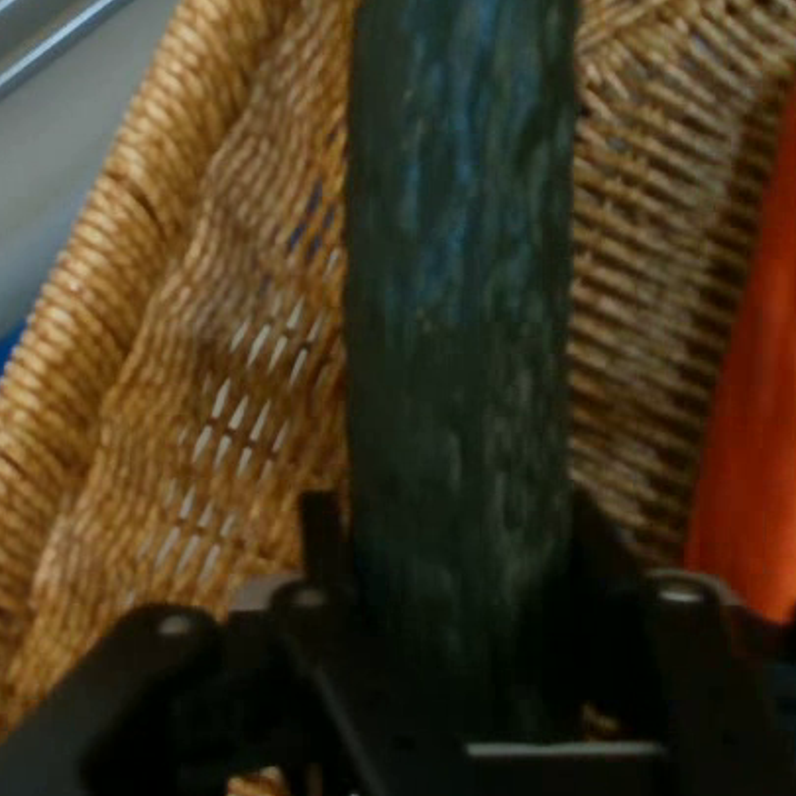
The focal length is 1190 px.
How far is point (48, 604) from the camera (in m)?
0.199
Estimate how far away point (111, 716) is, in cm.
11.5
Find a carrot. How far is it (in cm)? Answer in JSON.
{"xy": [789, 374], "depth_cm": 21.3}
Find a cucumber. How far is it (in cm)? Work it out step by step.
Pixel: (462, 234)
Endpoints: (344, 306), (568, 310)
Apparent size = sqrt((568 - 344)^2 + (310 - 306)^2) = 224 px
True size ≈ 2.7 cm
Depth = focal length * true size / apparent size = 1190 * 2.7 / 224 = 14.3 cm
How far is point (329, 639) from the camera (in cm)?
12.3
